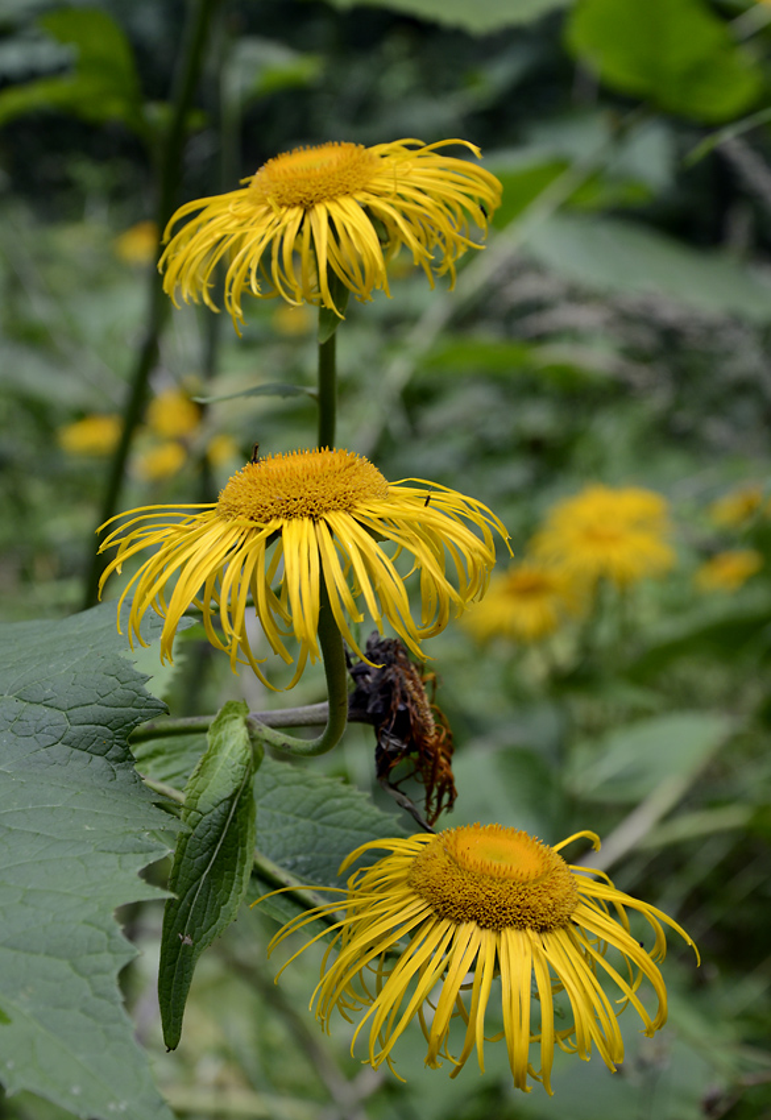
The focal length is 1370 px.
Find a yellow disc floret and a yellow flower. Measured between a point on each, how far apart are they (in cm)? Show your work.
Yellow disc floret: pixel (301, 486), depth ≈ 22.8 cm
Yellow flower: pixel (486, 948), depth ≈ 22.7 cm
Offset in the image plane ≈ 8.2 cm
Depth offset = 22.8 - 22.7 = 0.1 cm
Total distance = √(offset in the image plane² + depth offset²) = √(8.2² + 0.1²) = 8.2 cm
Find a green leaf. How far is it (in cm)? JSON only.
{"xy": [208, 858], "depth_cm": 22.4}
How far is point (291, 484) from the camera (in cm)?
22.9
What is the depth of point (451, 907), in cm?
23.2
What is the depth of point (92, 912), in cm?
20.5
